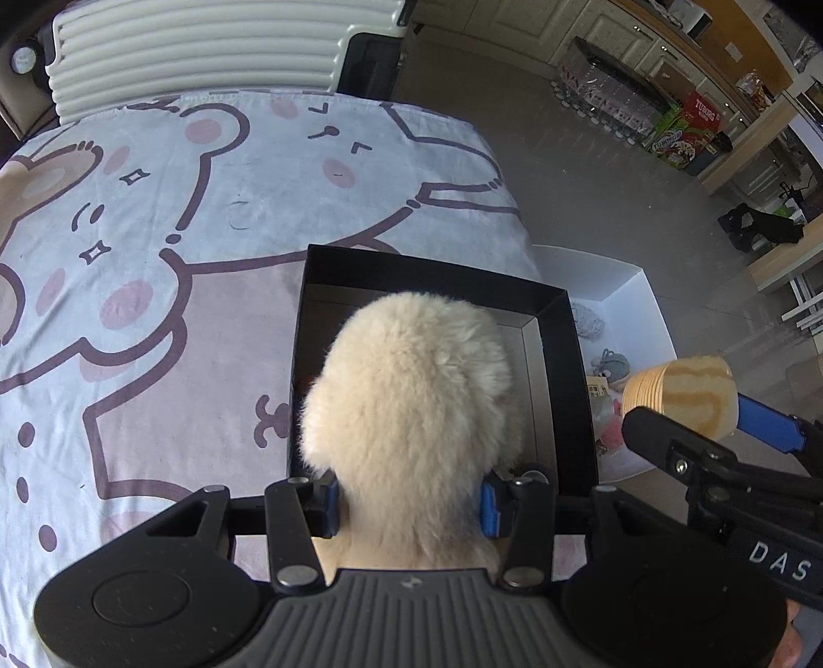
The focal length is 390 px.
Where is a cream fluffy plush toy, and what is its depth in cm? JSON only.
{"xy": [410, 409], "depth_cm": 11.5}
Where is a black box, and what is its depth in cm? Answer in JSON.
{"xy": [341, 279], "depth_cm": 26.4}
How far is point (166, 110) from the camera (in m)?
0.313
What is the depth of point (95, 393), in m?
0.217
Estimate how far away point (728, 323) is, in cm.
86.2
